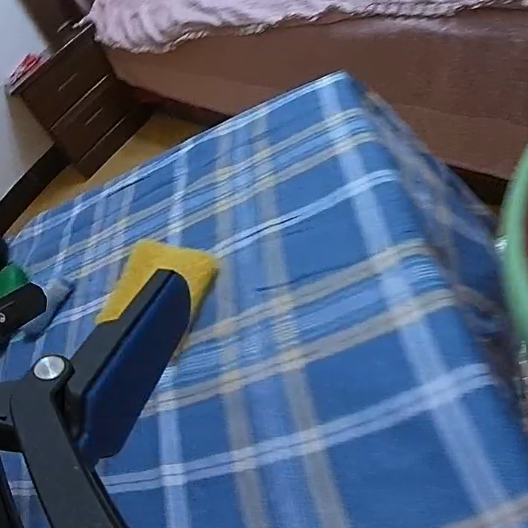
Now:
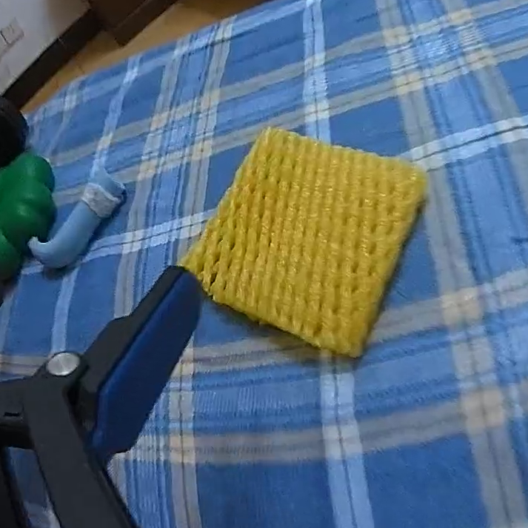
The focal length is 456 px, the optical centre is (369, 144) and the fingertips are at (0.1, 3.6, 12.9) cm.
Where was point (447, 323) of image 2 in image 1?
[217, 337]
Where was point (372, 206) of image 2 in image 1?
[190, 279]
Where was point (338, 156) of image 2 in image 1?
[172, 252]
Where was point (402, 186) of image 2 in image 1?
[205, 268]
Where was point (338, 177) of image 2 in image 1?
[175, 265]
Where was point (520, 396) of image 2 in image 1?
[249, 372]
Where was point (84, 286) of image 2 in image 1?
[48, 344]
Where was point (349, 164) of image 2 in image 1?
[182, 257]
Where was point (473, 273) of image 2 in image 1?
[234, 309]
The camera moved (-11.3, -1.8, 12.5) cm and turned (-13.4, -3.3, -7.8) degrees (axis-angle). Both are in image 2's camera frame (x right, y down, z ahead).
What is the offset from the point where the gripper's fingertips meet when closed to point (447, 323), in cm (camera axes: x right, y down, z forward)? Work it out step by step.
In image 1: (217, 337)
Lens distortion: too large to triangulate
Depth by eye ≈ 14.5 cm
Right of the camera ≈ 2.6 cm
Down from the camera ≈ 6.1 cm
From the fingertips = (right, down, depth) − fingertips = (2.6, 6.1, 14.5) − (0.1, 3.6, 12.9) = (2.5, 2.5, 1.6) cm
Between the fingers? no
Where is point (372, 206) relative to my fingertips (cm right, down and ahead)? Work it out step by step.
In image 1: (190, 279)
Lens distortion: too large to triangulate
Depth by eye ≈ 16.4 cm
Right of the camera = (x − centre x) × depth ÷ focal length = (372 − 369) × 16.4 ÷ 456 = 0.1 cm
Down from the camera = (y − centre y) × depth ÷ focal length = (206 − 144) × 16.4 ÷ 456 = 2.2 cm
From the fingertips = (right, down, depth) − fingertips = (0.1, 2.2, 16.4) − (0.1, 3.6, 12.9) = (0.0, -1.4, 3.5) cm
Between the fingers? no
